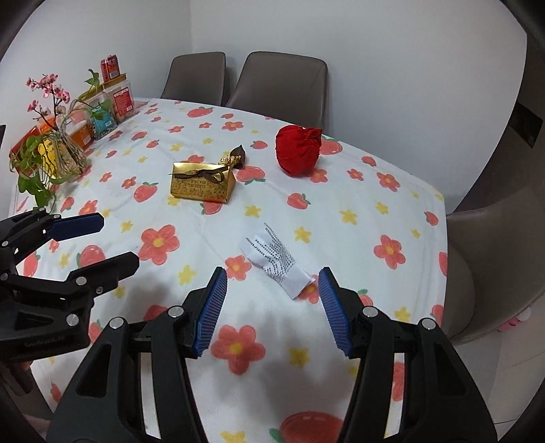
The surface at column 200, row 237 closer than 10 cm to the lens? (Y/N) N
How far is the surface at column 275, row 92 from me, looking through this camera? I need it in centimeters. Around 82.3 cm
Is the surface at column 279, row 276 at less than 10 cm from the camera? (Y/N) N
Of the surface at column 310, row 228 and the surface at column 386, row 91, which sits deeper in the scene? The surface at column 386, row 91
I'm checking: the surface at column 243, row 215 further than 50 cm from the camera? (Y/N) N
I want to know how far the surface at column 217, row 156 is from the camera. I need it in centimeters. Around 39.6 cm
